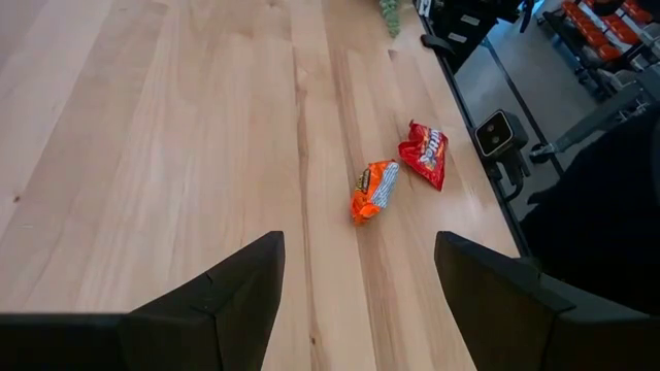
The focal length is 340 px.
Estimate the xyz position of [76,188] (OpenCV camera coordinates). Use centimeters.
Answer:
(-17.5, -0.1, 22.6)

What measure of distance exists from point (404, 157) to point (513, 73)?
2.90 m

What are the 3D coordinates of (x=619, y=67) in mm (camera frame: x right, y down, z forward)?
(2466, -1052, 2848)

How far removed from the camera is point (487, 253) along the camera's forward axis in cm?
8.7

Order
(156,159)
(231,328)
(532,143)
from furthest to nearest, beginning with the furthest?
(532,143) → (156,159) → (231,328)

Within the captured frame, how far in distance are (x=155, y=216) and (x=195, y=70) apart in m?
0.16

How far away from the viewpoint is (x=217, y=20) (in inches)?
14.90

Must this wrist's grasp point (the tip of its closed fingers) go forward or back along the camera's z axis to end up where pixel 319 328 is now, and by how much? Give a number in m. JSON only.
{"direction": "forward", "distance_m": 0.123}

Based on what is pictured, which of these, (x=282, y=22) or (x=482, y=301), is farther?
(x=282, y=22)

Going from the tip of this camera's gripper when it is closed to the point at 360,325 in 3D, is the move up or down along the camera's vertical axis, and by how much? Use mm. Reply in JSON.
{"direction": "down", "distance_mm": 80}

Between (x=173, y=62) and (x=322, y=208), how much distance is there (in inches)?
7.99

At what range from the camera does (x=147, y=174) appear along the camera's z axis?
24.9 centimetres

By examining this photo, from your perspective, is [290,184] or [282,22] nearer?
[290,184]

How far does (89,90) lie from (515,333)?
0.33 m

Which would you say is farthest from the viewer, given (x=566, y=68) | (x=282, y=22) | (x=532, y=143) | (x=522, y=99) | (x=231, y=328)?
(x=566, y=68)

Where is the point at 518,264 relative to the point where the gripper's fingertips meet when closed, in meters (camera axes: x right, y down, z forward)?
(0.035, -0.001, -0.029)

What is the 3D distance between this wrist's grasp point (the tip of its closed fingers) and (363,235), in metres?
0.18

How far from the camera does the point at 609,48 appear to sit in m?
2.92

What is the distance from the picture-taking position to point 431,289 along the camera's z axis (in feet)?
0.93

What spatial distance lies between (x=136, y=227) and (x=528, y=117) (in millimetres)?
2706

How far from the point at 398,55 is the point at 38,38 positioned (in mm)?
402

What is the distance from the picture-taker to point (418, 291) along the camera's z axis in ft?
0.91

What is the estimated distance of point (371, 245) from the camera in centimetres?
28.6

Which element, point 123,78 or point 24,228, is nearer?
point 24,228

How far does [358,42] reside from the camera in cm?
45.9

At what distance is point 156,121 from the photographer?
277mm

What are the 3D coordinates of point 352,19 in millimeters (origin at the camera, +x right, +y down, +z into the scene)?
(28, -251, 489)
